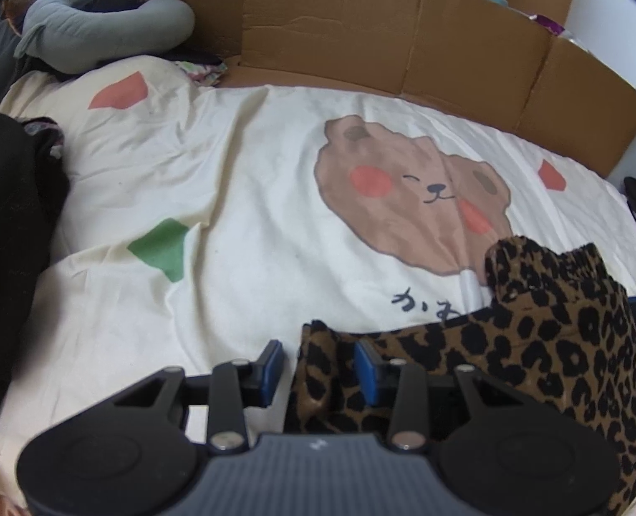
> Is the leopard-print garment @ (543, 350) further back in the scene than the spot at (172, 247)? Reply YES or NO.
NO
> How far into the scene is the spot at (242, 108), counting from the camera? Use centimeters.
~29.3 cm
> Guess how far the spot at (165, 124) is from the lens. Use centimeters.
~27.3 cm
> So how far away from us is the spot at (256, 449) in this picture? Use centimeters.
~5.3 cm
